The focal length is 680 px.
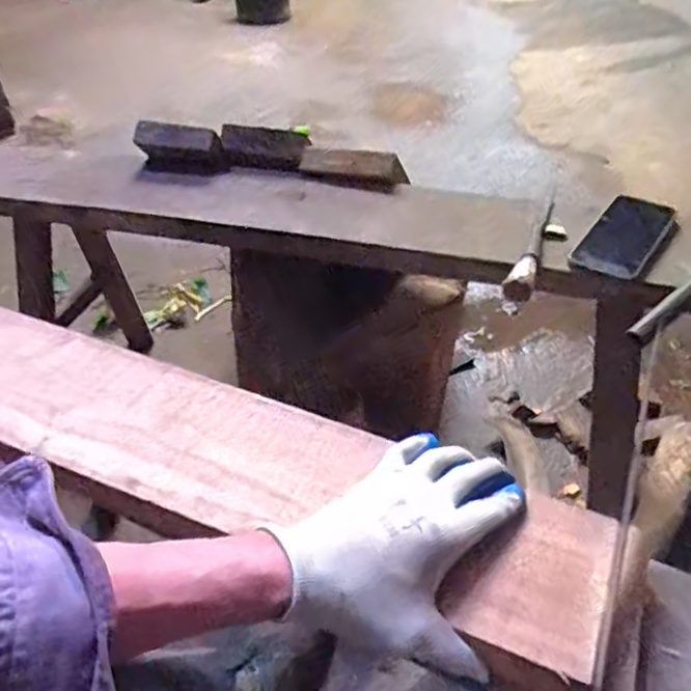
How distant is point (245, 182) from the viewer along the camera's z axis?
934mm

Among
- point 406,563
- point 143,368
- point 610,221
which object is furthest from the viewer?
point 610,221

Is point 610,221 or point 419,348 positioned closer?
point 610,221

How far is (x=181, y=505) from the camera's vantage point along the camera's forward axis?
49.1 centimetres

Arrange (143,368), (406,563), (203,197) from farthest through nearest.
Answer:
1. (203,197)
2. (143,368)
3. (406,563)

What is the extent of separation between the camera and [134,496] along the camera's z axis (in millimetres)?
503

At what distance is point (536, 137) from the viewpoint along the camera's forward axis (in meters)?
2.24

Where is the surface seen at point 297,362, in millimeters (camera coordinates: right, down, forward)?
(-72, 25, 1003)

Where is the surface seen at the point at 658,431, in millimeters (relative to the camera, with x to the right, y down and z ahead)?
(532, 145, 1148)

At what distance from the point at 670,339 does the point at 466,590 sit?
1138mm

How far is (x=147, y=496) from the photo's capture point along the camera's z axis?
50.1cm

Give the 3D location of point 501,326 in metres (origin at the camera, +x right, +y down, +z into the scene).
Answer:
(0.335, -0.041, 1.447)

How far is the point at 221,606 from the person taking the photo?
14.37 inches

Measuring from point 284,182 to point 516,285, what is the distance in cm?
37.3

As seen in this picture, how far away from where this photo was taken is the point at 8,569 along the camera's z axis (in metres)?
0.30

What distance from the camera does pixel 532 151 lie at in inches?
81.83

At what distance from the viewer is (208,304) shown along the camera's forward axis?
150.2cm

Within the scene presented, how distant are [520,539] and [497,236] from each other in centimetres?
44.7

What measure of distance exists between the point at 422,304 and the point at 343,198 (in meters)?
0.18

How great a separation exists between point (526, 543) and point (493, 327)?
103.2 centimetres

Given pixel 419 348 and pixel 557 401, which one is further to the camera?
pixel 557 401

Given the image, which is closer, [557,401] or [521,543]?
[521,543]

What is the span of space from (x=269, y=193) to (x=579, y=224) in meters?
0.40
